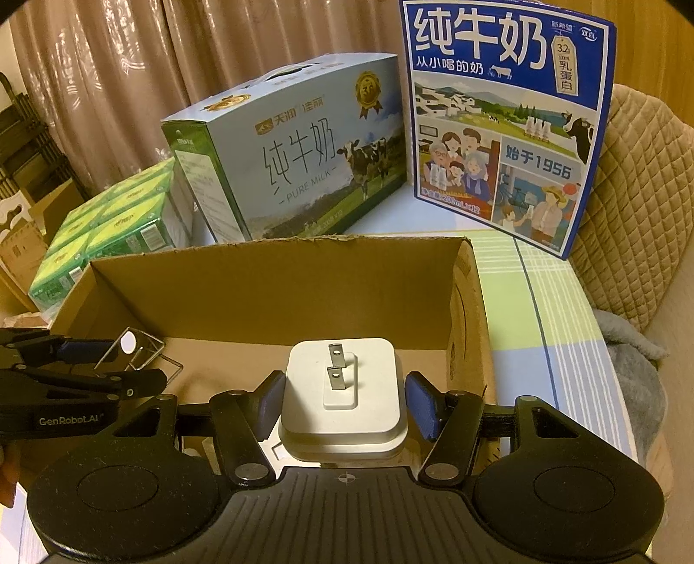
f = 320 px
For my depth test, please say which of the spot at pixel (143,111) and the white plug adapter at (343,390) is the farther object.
spot at pixel (143,111)
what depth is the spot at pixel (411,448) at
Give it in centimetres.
20.8
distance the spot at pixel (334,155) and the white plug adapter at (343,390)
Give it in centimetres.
28.2
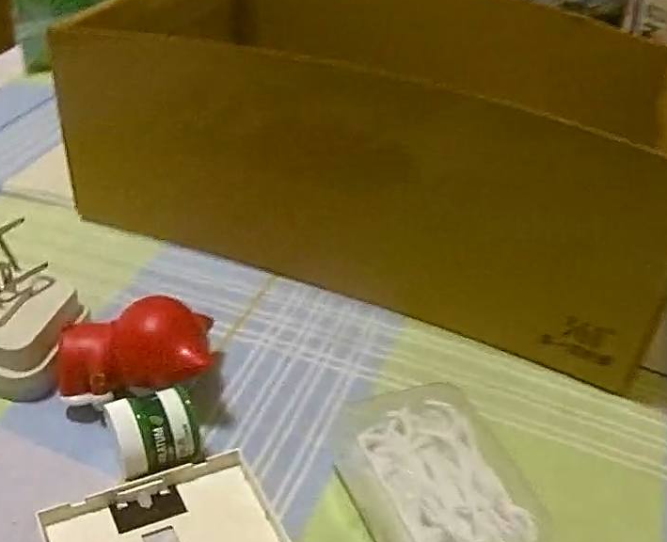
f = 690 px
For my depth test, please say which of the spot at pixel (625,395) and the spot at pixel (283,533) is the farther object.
spot at pixel (625,395)
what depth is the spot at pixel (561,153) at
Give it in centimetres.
28.2
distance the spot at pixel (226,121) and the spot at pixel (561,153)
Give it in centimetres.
15.8
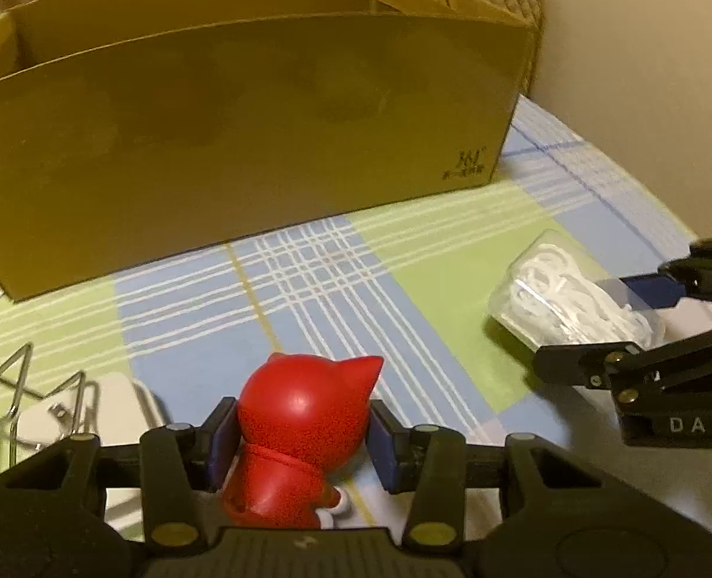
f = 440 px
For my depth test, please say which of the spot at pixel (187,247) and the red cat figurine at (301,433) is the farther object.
spot at pixel (187,247)
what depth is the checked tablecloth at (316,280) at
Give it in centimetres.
23.7
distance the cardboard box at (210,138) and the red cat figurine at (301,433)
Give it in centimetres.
14.0
